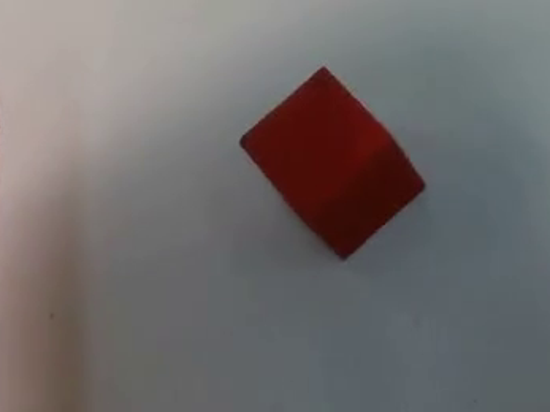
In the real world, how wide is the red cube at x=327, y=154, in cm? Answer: I'd put it at 4.8 cm.
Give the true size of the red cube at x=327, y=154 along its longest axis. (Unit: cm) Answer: Around 6.7 cm, longest side.
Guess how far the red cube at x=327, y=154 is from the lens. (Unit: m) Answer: The red cube at x=327, y=154 sits about 0.387 m away.
